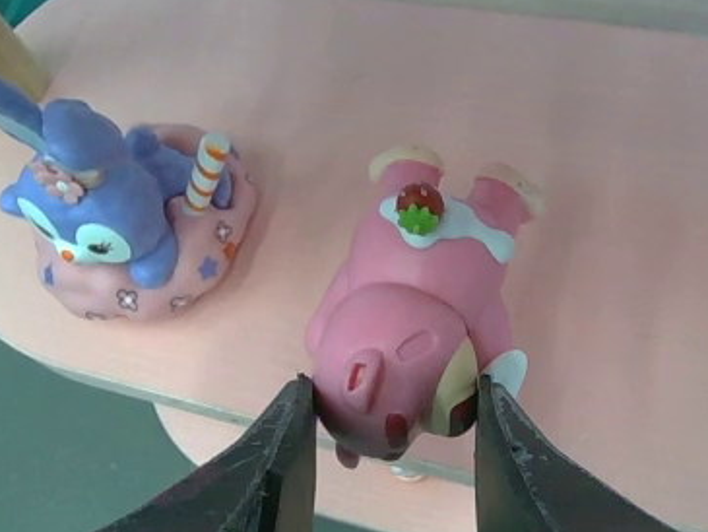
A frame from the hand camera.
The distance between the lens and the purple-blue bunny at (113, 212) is 0.18 meters.
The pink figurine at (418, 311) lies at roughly 0.14 meters from the camera.
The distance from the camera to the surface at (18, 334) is 0.23 meters.
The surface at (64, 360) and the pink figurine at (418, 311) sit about 0.12 meters from each other.
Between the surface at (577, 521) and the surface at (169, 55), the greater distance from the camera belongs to the surface at (169, 55).
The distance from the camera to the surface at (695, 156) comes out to 0.21 meters.
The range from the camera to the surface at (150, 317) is 0.21 meters.
